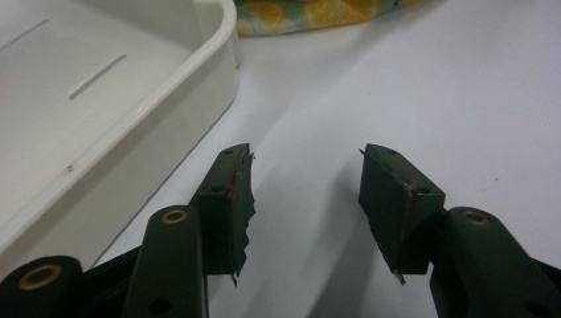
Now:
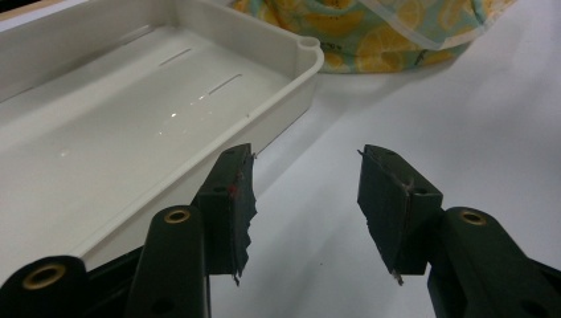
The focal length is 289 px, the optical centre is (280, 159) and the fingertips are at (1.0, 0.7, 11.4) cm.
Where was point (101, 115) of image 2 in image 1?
out of view
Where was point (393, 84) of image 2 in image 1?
[367, 37]
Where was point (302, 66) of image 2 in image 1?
[206, 30]
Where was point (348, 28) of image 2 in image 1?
out of view
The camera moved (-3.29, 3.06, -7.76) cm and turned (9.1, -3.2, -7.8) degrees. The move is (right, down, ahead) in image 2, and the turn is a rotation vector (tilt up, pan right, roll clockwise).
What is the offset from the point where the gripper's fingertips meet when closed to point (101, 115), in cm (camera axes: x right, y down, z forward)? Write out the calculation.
Match in image 1: out of view, so can't triangulate
Estimated depth ≈ 21.0 cm
Right of the camera ≈ -13.2 cm
Down from the camera ≈ -3.2 cm
From the fingertips = (right, down, depth) - fingertips = (-13.2, -3.2, 21.0) - (1.0, 0.7, 11.4) = (-14.2, -3.9, 9.6) cm
If I closed now, would that point be between the fingertips? no
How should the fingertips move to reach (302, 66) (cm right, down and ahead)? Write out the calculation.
Match in image 1: (206, 30)
Lens distortion: small
With the camera's turn undone = (206, 30) rotated by (-9.1, 3.2, 7.8) degrees = (241, 76)
Disparity in x = 241 - 302 = -61 px
Pixels from centre = 241 - 280 = -39 px
Depth = (focal length * move right - pixels from centre * move ahead) / disparity = (289 * (-3.29) - (-39) * (-7.76)) / (-61) = (-950.81 - 302.64) / (-61) = -1253.45 / (-61) = 20.5 cm
Right of the camera = (x - centre x) * depth / focal length = (302 - 280) * 20.5 / 289 = 1.6 cm
Down from the camera = (y - centre y) * depth / focal length = (66 - 159) * 20.5 / 289 = -6.6 cm
From the fingertips = (right, down, depth) - fingertips = (1.6, -6.6, 20.5) - (1.0, 0.7, 11.4) = (0.6, -7.3, 9.1) cm
If I closed now, would that point be between the fingertips? no
